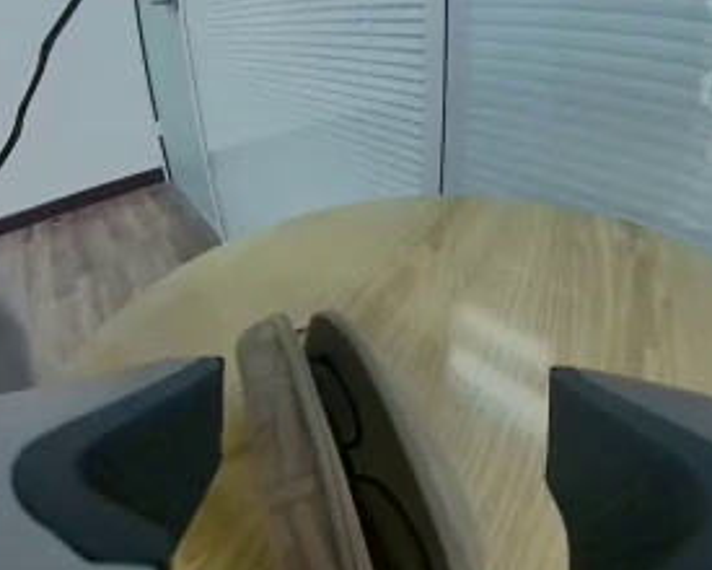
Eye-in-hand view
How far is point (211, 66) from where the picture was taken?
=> 110.8 cm
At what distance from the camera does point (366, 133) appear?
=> 67.2 cm
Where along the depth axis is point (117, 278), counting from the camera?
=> 161.7 cm
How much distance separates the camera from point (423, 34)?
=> 47.8 cm
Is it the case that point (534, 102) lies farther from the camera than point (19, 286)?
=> no
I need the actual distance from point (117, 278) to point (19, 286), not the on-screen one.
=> 55.7 cm
